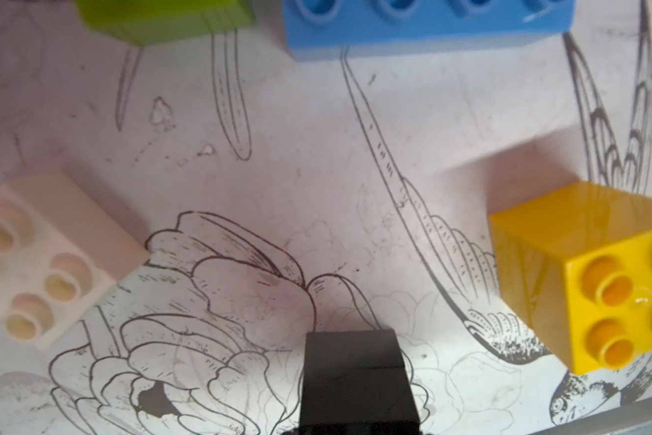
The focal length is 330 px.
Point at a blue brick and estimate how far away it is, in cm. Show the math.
Pixel: (339, 8)
Edge pixels: (283, 14), (573, 14)
Apparent size = 573 − 283 = 290 px
Real size ≈ 6.0 cm
Distance from the camera = focal length × real size / apparent size = 330 × 6.0 / 290 = 6.8 cm
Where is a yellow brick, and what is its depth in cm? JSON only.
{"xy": [599, 251], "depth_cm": 7.2}
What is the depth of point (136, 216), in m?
0.098
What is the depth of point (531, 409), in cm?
13.8
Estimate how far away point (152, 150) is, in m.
0.092
